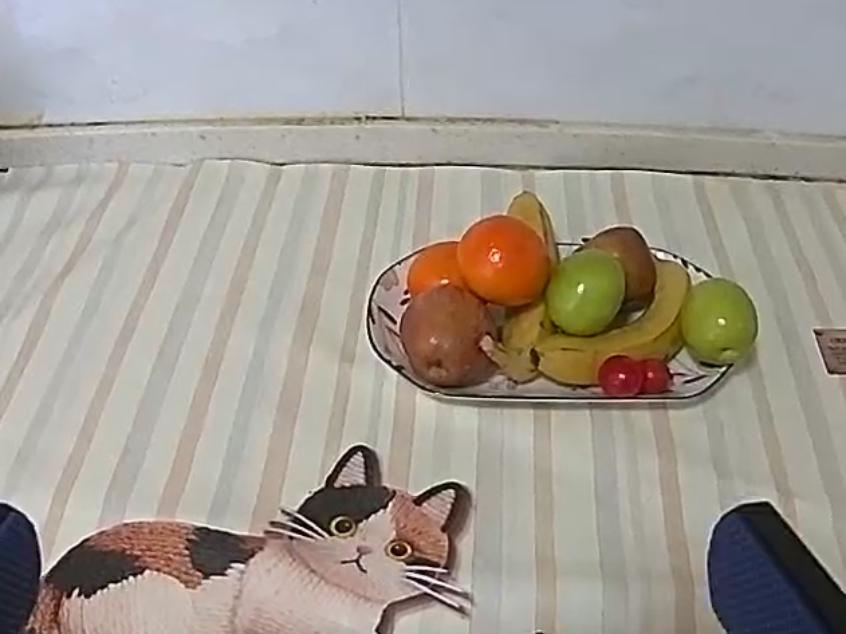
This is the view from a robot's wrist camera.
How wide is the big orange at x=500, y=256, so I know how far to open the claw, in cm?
Around 6.3cm, I'd say.
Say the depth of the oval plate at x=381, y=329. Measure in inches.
Somewhere near 23.6in.
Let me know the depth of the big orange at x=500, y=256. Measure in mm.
544mm, roughly.
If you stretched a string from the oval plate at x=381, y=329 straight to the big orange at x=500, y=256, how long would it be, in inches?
4.3in or so.
